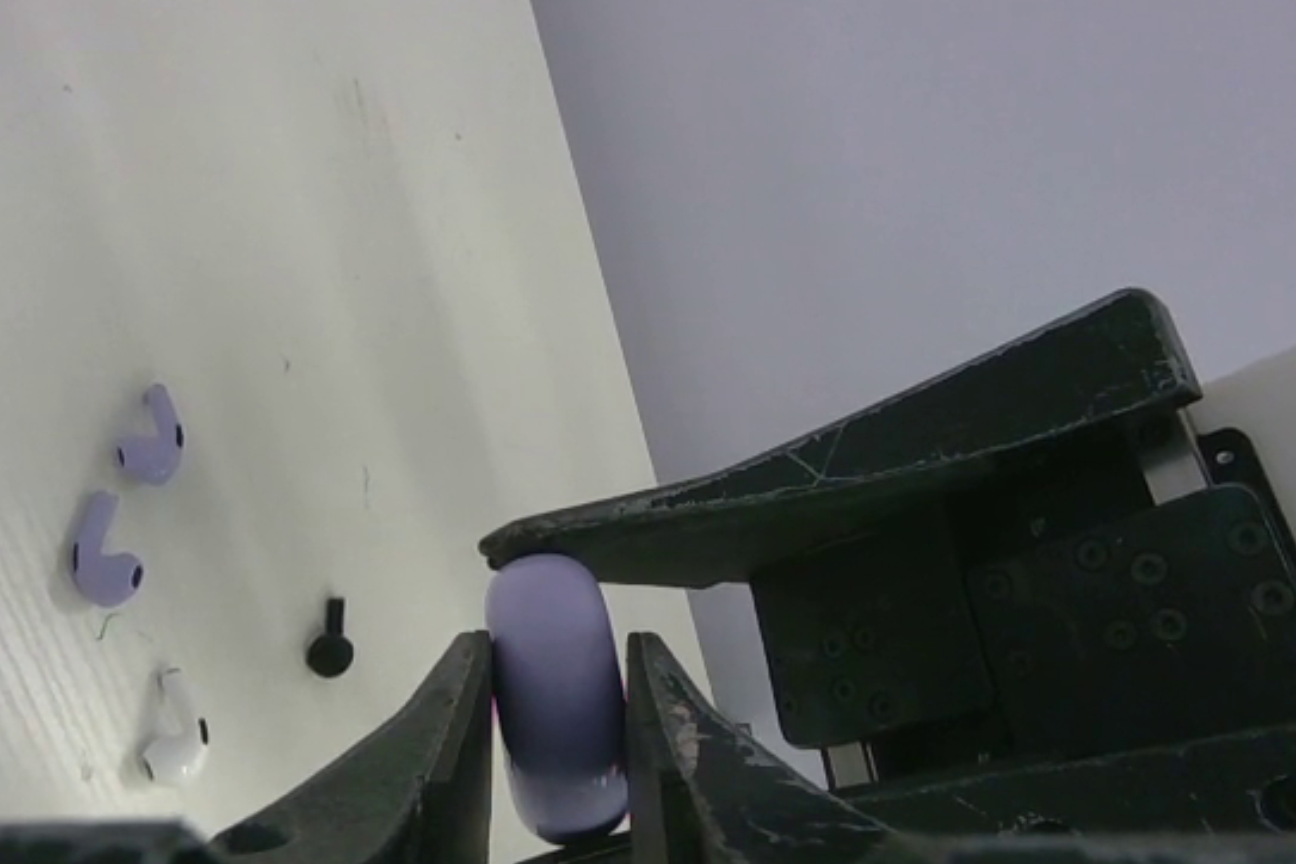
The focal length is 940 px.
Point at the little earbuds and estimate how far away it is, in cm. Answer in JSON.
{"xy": [101, 554], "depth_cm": 24.7}
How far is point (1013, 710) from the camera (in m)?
0.171
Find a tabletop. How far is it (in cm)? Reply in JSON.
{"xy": [36, 194], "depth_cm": 25.1}
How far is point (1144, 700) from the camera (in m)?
0.157
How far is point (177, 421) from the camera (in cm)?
27.7
